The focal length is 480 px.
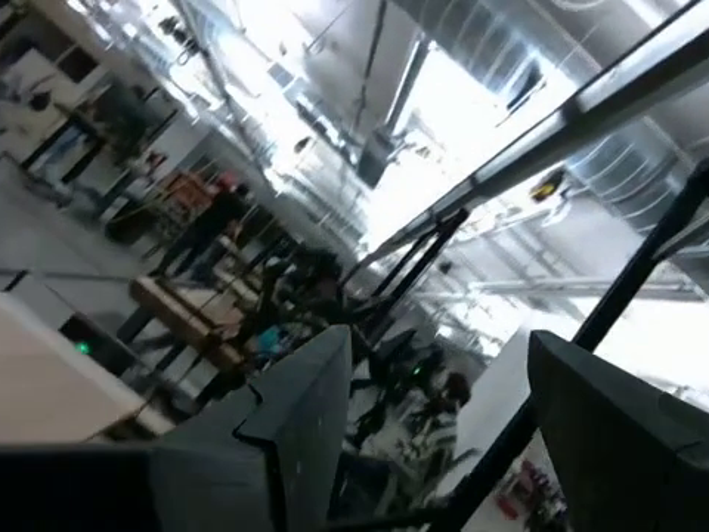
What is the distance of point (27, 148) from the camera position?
13.724 ft

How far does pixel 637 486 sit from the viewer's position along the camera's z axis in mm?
64

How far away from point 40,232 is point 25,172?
0.86m

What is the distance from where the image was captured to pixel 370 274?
4.34 meters

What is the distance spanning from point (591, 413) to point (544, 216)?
3.16 m

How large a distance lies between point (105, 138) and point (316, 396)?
498.4 cm

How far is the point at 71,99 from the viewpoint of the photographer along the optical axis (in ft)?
14.16

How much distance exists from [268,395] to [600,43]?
2.11 metres

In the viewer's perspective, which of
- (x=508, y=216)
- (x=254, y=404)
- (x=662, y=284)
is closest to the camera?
(x=254, y=404)

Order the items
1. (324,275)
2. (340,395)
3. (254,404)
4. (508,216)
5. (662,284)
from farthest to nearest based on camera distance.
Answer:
(508,216) → (662,284) → (324,275) → (340,395) → (254,404)

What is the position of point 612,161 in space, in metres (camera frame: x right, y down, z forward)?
(1.178, -0.477, 2.073)

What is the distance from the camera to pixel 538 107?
2156 mm

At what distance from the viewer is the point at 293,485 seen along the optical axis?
0.236 ft

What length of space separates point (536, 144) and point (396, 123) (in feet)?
4.98

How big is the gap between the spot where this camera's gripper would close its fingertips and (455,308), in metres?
4.41

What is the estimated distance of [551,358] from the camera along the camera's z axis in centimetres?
9.1

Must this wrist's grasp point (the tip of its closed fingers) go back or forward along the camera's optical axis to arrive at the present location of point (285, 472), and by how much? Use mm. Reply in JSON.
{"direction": "back", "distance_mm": 39}

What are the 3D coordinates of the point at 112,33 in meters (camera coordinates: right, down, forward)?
(-2.102, -2.042, 4.416)

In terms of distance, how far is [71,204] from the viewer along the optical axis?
4317 mm

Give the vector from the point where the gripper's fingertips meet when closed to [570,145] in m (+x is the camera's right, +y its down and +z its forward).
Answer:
(0.876, -0.519, 1.792)

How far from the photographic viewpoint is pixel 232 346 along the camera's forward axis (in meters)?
1.66

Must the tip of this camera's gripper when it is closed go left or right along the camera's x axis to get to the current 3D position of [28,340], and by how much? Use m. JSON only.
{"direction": "left", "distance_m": 0.346}

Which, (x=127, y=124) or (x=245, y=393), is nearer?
(x=245, y=393)

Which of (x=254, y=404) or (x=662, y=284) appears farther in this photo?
(x=662, y=284)

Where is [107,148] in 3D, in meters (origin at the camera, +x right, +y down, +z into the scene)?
(-2.152, -1.029, 4.421)

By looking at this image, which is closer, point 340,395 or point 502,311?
point 340,395

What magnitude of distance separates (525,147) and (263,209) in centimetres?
290.4
